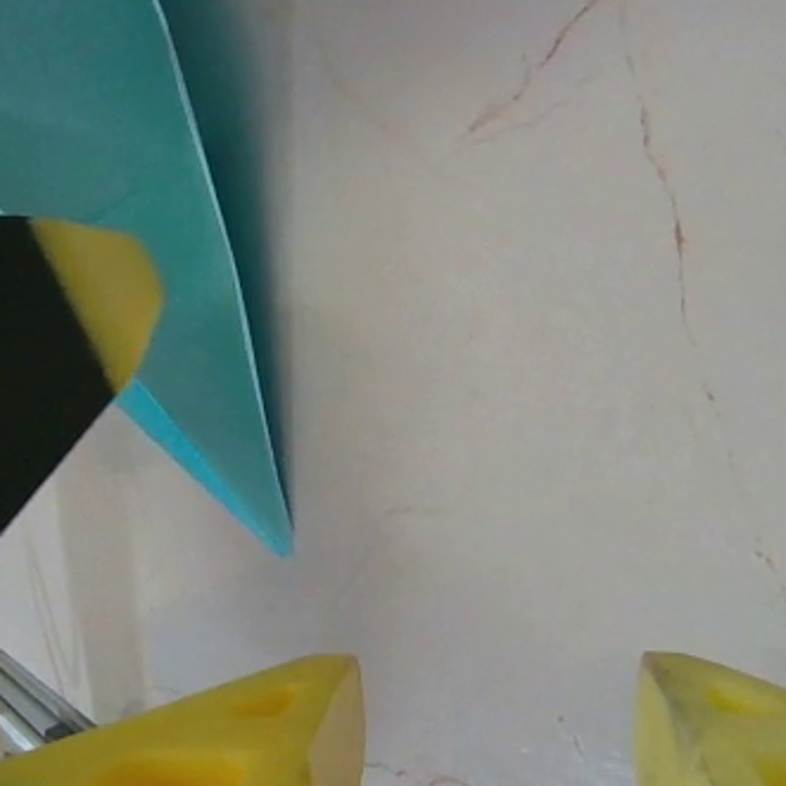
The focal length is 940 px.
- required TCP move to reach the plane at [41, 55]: Left 0.10 m, up 0.04 m, forward 0.13 m
